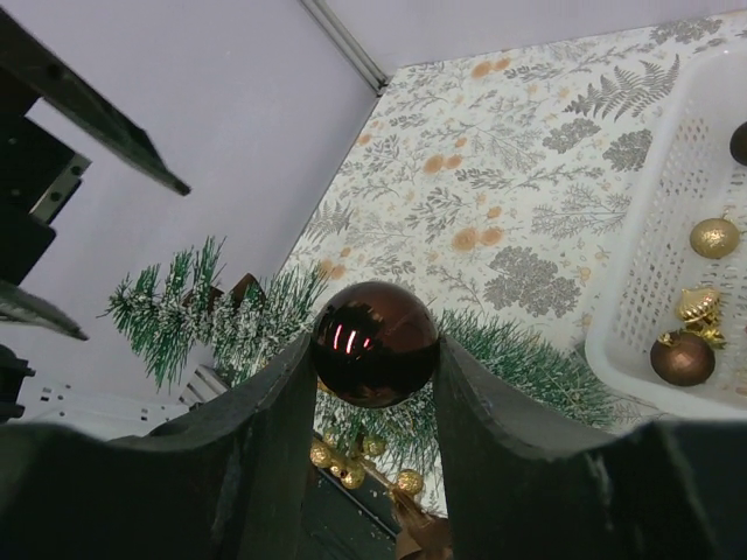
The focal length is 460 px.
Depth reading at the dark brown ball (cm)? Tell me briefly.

It's 12.0 cm away.

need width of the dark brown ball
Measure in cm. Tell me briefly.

It's about 3.5 cm across.

